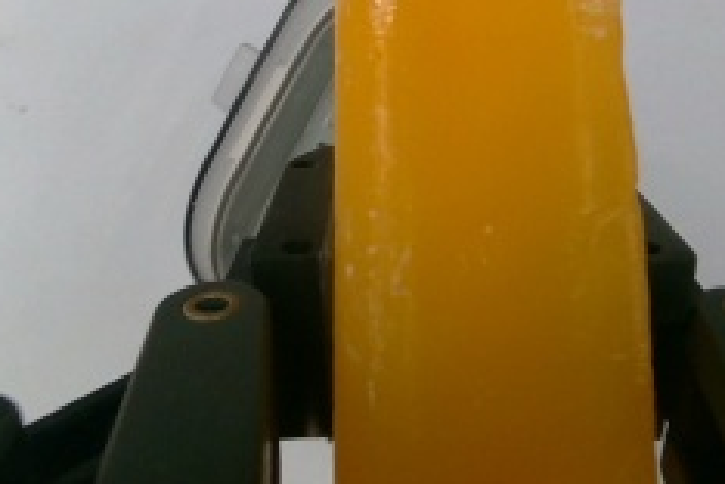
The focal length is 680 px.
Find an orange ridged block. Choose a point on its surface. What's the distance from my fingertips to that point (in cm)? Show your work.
Where the fingertips would meet: at (429, 191), depth ≈ 10.8 cm
Orange ridged block: at (497, 454), depth ≈ 7.0 cm
Ahead = object depth - fingertip depth = 7.0 - 10.8 = -3.8 cm
Right of the fingertips ≈ 0.5 cm
Down from the fingertips ≈ 2.9 cm
Distance = √(ahead² + right² + down²) = √((-3.8)² + 0.5² + 2.9²) = 4.8 cm
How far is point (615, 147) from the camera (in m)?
0.075
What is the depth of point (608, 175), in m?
0.075
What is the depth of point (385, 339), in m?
0.072
